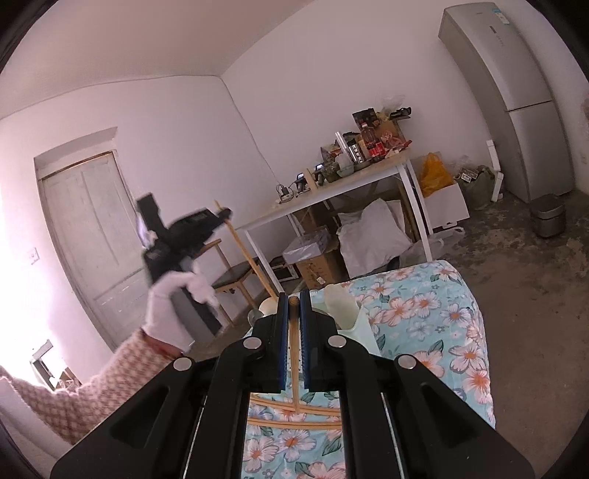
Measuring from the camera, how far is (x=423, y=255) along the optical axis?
3.837 ft

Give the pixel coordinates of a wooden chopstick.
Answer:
(293, 343)

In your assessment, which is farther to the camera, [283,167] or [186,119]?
[283,167]

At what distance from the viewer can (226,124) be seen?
7.961ft

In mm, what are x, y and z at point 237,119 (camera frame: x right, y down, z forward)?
(-697, -1593, 2557)

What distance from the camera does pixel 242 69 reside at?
2.27 metres

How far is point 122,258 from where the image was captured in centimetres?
148.8

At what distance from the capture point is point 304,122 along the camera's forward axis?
2.24 meters

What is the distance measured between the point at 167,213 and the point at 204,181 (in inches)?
20.80

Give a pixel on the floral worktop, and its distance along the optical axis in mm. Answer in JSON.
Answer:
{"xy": [441, 317], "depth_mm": 325}

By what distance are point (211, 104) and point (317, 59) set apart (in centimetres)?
137.7

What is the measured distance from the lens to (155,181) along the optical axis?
1.71 metres

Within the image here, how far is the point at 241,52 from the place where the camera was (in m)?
2.09

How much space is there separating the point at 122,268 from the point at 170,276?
1762 mm

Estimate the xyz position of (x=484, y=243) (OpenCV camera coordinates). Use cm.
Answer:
(127.6, -0.5, 109.7)

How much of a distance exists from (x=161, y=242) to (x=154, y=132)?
2211 millimetres

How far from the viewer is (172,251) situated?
243mm

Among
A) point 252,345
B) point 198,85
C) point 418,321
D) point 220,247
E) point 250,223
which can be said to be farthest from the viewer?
point 198,85
